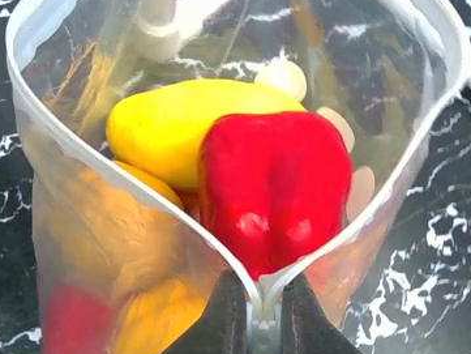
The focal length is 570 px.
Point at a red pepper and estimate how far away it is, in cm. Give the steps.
Position in the image: (274, 157)
Endpoints: (200, 198), (348, 190)
Size in pixels = sqrt((348 - 200)^2 + (198 - 190)^2) = 148 px
True size: about 5.8 cm
Distance = focal length * true size / size in pixels = 570 * 5.8 / 148 = 22.3 cm
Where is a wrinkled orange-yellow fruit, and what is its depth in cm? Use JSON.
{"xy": [163, 310], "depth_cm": 19.4}
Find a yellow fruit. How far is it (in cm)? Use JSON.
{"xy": [163, 118], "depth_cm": 23.1}
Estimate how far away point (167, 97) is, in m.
0.234
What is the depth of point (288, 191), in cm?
21.0
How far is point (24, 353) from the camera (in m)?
0.359
